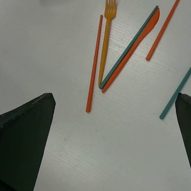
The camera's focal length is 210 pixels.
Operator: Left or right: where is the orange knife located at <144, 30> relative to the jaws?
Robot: With respect to the fingers, the orange knife located at <144, 30> is located on the right.
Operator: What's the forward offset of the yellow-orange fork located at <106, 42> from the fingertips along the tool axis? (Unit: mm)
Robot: Depth-wise, along the approach, the yellow-orange fork located at <106, 42> lies in front of the fingers by 212 mm.
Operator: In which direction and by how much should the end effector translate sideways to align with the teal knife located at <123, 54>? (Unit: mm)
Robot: I need to move sideways to line up with the teal knife located at <123, 54>, and the move is 17 mm to the right.
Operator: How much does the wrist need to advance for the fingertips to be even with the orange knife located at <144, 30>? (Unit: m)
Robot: The fingertips would draw even with the orange knife located at <144, 30> after a forward move of 0.228 m.
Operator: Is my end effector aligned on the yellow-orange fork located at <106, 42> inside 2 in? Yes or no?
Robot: No
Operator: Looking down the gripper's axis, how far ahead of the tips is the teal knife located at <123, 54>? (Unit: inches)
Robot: Along where the gripper points, the separation between its tips and the teal knife located at <123, 54> is 7.6 in.
